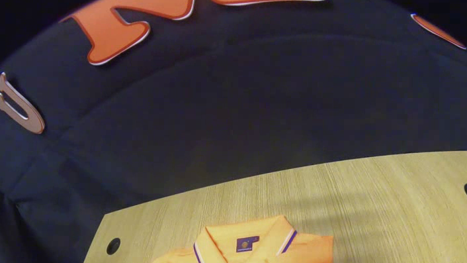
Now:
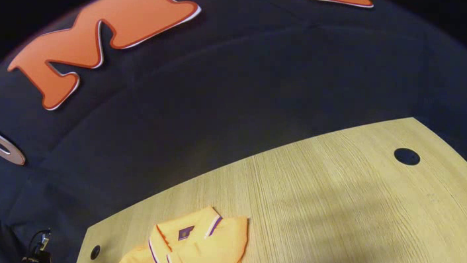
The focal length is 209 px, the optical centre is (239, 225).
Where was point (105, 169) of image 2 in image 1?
[145, 150]
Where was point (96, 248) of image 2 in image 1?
[115, 241]
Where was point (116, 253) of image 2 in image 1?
[142, 251]
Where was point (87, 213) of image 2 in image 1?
[108, 199]
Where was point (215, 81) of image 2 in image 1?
[317, 71]
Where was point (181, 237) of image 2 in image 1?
[241, 248]
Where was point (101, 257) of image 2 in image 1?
[121, 253]
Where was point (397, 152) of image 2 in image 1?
[466, 187]
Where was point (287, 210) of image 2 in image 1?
[374, 233]
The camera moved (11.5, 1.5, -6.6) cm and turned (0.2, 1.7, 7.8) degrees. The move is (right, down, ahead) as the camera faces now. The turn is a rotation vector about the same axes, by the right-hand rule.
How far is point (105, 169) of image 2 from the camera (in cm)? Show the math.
Same point in image 1: (145, 150)
Lens distortion: too large to triangulate
Depth by eye ~ 44.3 cm
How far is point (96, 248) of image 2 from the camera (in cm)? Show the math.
Same point in image 1: (115, 241)
Lens distortion: too large to triangulate
Depth by eye ~ 56.2 cm
